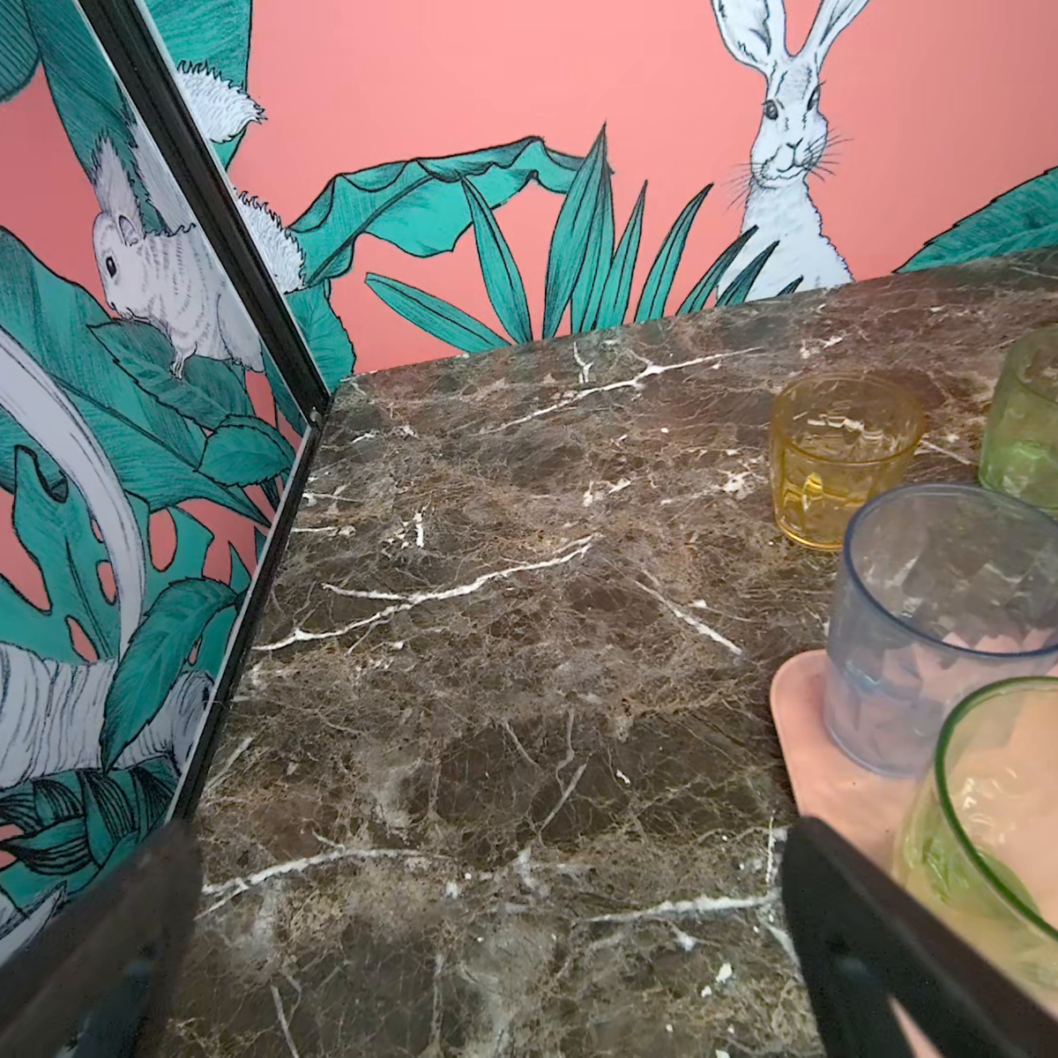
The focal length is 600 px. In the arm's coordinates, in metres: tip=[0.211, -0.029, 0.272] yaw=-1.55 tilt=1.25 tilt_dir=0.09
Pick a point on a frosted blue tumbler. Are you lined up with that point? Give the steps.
Frosted blue tumbler: at (970, 585)
Going straight down, the gripper lands at: (600, 1041)
Error right in the picture ≈ 0.195 m
Error up in the picture ≈ 0.134 m
Picture right, in the arm's axes = (cos(yaw), sin(yaw)) = (cos(-1.55), sin(-1.55)) = (0.021, -1.000)
Picture up, in the arm's axes = (-sin(yaw), cos(yaw)) = (1.000, 0.021)
Move = error right × picture right + error up × picture up = 0.195 × (0.021, -1.000) + 0.134 × (1.000, 0.021) = (0.138, -0.192) m
Target = tip + move = (0.211, -0.029) + (0.138, -0.192) = (0.349, -0.221) m
Distance to move = √(0.138² + (-0.192)²) = 0.236 m
Lined up (within 0.02 m)? 0.236 ≥ 0.02, so no
